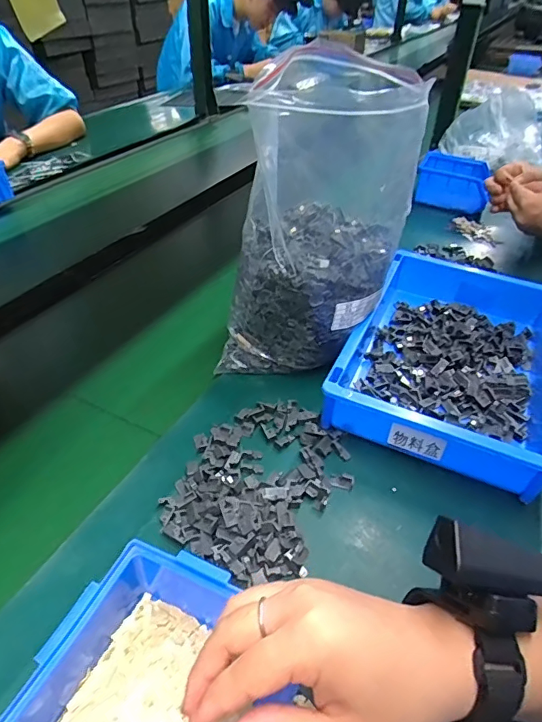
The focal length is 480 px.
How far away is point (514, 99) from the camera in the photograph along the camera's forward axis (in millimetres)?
1033

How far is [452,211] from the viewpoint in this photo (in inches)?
37.11

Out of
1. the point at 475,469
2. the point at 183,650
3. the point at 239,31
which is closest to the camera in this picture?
the point at 183,650

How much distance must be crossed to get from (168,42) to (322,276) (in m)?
2.09

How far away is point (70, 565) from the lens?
0.37 meters

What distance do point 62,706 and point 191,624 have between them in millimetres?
89

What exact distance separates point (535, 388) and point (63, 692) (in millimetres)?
512

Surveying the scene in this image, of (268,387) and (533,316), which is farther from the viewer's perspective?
(533,316)

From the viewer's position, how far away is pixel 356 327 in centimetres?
50.9

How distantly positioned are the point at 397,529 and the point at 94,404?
332 mm

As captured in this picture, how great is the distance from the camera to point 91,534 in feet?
1.27

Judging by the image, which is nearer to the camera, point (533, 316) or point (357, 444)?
point (357, 444)

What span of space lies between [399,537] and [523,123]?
989mm

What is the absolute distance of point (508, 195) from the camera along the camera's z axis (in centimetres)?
74.3

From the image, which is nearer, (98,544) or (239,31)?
(98,544)

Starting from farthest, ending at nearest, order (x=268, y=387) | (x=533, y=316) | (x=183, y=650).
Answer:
(x=533, y=316)
(x=268, y=387)
(x=183, y=650)

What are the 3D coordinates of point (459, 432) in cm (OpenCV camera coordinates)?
(16.2, 6.1, 41.2)

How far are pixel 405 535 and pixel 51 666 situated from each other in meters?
0.28

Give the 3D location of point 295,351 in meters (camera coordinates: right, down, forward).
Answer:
(0.026, -0.010, 0.516)

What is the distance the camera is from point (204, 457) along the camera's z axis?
1.477 ft

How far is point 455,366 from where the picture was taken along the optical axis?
1.780ft

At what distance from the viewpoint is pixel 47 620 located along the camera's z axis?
13.46 inches

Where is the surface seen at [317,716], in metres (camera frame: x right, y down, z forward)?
(0.021, 0.162, 0.219)
